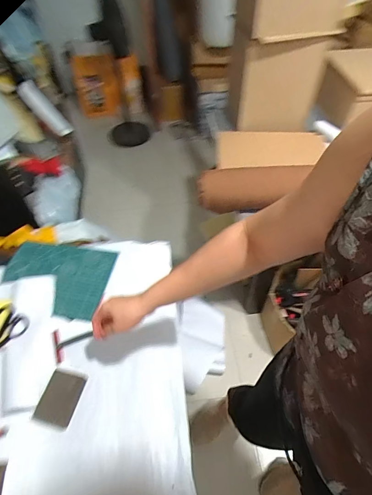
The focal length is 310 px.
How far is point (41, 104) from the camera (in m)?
1.333
